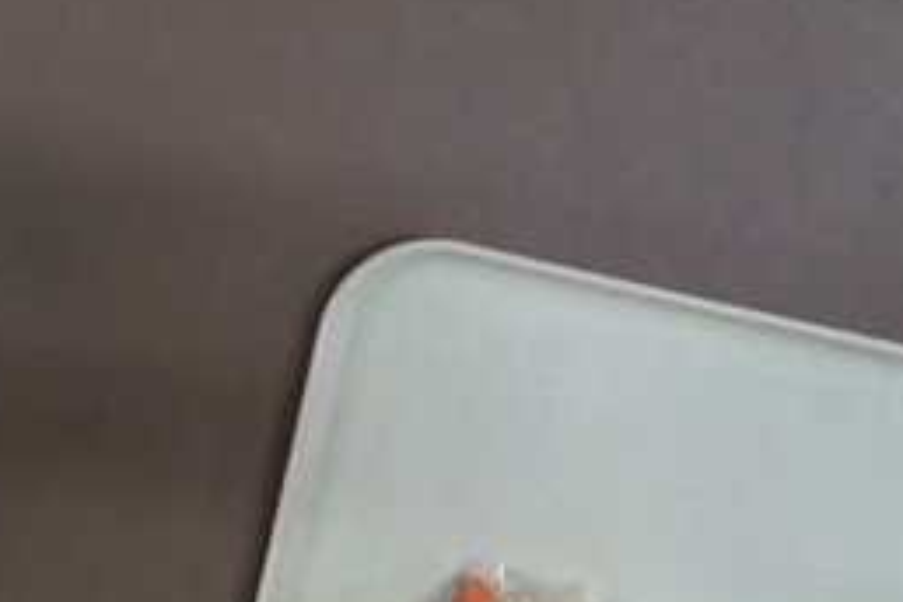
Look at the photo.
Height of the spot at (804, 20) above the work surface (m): 0.000
